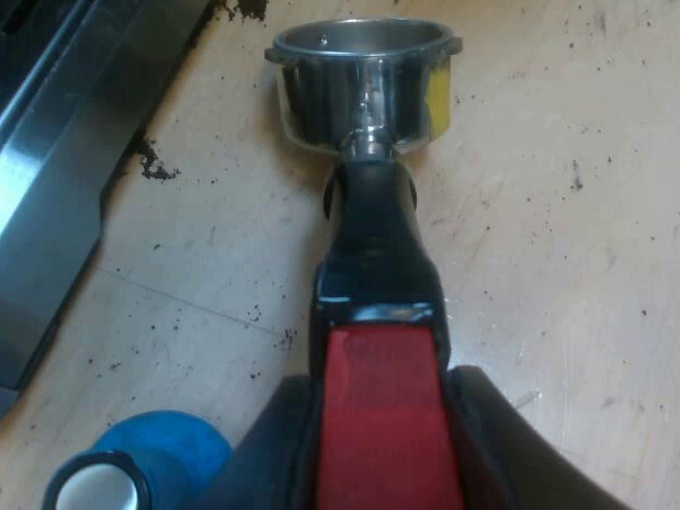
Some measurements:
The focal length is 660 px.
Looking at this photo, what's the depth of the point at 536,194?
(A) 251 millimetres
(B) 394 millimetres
(A)
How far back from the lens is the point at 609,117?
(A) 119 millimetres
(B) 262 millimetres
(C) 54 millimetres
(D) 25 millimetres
(B)
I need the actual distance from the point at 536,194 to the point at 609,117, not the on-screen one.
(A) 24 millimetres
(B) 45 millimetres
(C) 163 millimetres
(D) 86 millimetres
(B)
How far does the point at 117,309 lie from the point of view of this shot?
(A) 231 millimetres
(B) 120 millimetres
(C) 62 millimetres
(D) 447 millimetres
(A)
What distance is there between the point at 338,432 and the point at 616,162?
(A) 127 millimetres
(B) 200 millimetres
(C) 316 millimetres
(B)
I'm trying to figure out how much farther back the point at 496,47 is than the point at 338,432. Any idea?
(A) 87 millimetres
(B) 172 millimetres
(B)
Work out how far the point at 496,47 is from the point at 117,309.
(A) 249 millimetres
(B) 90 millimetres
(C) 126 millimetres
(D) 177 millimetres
(D)
